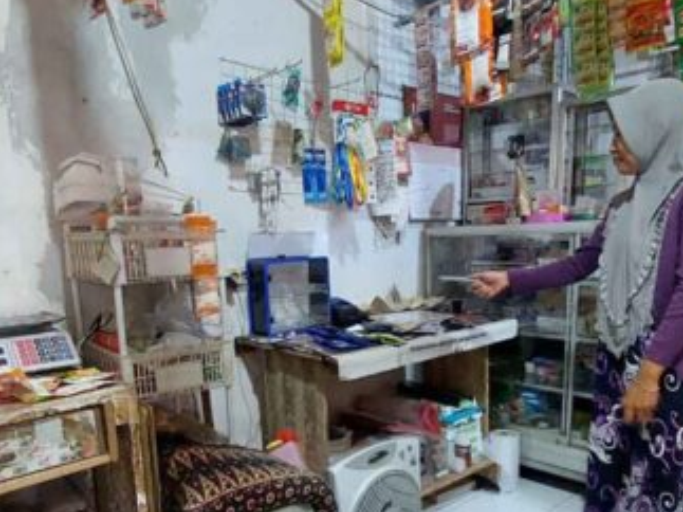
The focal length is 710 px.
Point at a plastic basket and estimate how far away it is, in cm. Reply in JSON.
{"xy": [165, 367], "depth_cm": 167.9}
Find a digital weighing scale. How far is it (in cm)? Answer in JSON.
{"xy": [7, 348], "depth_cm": 157.5}
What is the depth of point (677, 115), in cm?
166.6
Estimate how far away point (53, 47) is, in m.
1.795
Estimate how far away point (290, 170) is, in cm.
236.6
